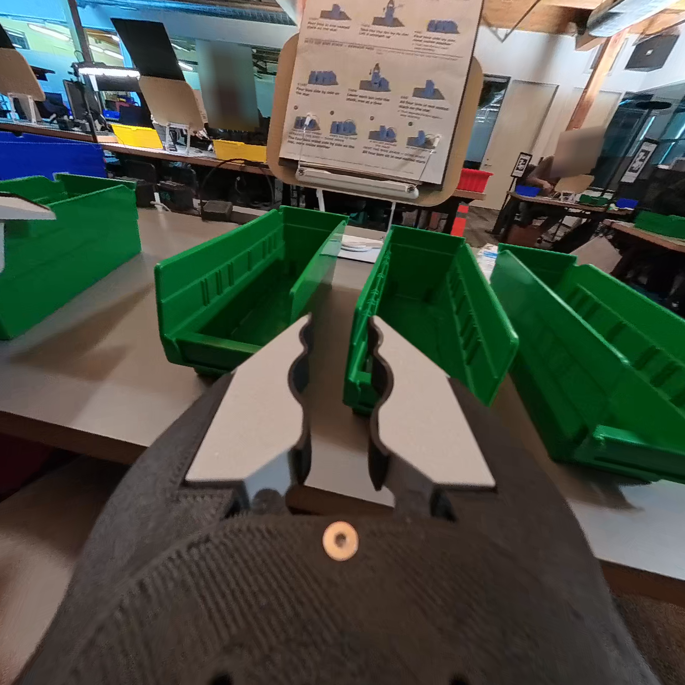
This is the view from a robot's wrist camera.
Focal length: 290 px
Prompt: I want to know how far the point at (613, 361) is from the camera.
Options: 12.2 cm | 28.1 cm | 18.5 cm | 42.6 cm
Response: 18.5 cm

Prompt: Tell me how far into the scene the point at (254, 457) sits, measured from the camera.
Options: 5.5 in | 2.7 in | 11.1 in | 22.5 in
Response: 2.7 in

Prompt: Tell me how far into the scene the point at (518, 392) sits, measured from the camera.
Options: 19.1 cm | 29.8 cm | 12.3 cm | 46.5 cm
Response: 29.8 cm

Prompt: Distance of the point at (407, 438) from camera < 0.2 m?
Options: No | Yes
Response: Yes

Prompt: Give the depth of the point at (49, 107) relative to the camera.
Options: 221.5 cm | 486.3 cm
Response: 221.5 cm

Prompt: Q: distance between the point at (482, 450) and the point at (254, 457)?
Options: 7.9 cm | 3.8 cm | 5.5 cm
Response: 5.5 cm

